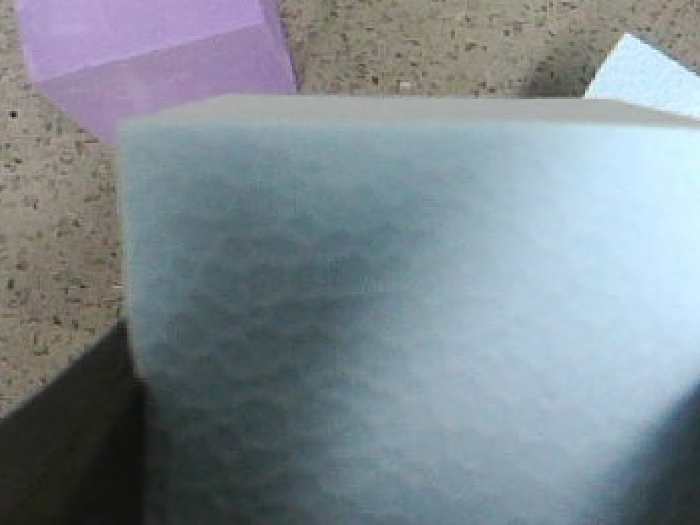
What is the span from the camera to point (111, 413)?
9.2cm

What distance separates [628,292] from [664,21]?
0.228 m

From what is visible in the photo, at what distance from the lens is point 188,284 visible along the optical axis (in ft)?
0.311

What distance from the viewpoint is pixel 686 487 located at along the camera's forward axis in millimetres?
98

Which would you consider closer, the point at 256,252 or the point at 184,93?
the point at 256,252

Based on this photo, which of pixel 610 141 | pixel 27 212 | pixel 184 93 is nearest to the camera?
pixel 610 141

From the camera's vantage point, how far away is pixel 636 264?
93 millimetres

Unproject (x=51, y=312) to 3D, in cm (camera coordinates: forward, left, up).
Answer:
(29.6, 8.5, -1.4)

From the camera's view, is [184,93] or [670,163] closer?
[670,163]

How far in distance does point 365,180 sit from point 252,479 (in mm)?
31

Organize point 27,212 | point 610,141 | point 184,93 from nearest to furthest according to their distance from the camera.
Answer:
point 610,141, point 184,93, point 27,212

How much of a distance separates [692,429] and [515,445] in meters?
0.018

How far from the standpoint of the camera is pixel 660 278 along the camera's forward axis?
0.305 feet

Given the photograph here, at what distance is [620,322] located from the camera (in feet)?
0.308

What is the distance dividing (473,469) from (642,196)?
0.031 metres

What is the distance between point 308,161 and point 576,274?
0.089 ft

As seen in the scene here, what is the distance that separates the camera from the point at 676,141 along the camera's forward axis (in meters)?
0.090

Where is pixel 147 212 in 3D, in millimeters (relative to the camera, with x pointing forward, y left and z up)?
(93, 19, 5)

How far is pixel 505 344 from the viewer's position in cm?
9.4

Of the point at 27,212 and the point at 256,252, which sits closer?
the point at 256,252

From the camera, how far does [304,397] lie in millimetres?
96

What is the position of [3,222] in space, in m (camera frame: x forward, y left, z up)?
(0.301, 0.102, 0.013)

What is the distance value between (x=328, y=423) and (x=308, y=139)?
1.07 inches
